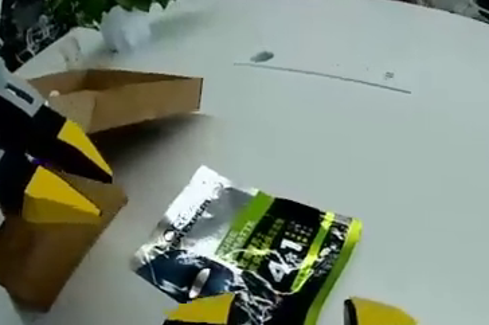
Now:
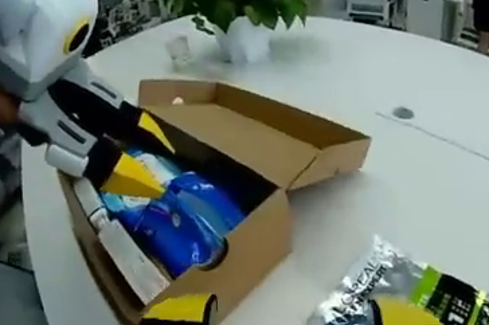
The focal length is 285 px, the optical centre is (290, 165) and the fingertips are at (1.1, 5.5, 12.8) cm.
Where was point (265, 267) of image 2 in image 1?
[104, 223]
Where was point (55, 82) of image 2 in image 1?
out of view
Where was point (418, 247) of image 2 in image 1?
[250, 175]
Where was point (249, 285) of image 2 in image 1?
[88, 242]
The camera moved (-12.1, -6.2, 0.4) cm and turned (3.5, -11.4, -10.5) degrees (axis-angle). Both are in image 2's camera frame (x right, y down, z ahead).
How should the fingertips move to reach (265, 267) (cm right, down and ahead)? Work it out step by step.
Same point in image 1: (104, 223)
Lens distortion: too large to triangulate
Estimated depth ≈ 24.8 cm
Right of the camera ≈ -2.3 cm
Down from the camera ≈ 9.4 cm
Offset = (right, down, depth) - fingertips = (-2.3, 9.4, 24.8) - (1.1, 5.5, 12.8) = (-3.4, 3.9, 12.0) cm
If I closed now, would that point be between the fingertips? no
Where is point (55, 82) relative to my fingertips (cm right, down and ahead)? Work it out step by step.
Same point in image 1: out of view, so can't triangulate
Estimated depth ≈ 15.6 cm
Right of the camera ≈ -18.0 cm
Down from the camera ≈ -6.4 cm
Offset = (right, down, depth) - fingertips = (-18.0, -6.4, 15.6) - (1.1, 5.5, 12.8) = (-19.1, -11.9, 2.8) cm
If I closed now, would that point be between the fingertips? no
